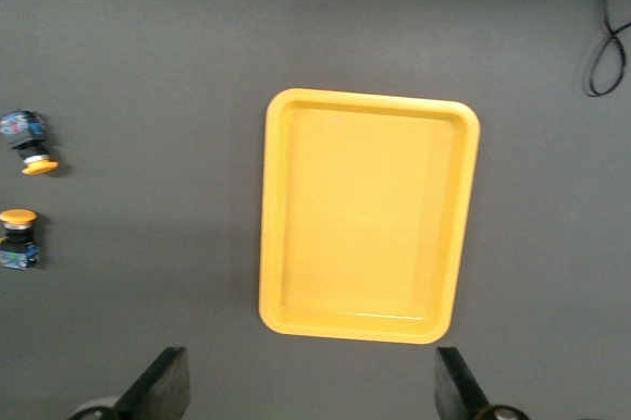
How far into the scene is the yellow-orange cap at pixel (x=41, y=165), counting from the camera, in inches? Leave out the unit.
21.4

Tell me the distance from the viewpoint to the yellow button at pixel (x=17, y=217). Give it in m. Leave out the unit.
0.563

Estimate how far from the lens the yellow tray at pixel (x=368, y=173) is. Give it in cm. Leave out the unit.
56.2

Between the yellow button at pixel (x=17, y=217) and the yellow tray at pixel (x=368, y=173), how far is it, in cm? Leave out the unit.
47.6

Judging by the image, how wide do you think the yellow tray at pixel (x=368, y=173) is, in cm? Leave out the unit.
26.4

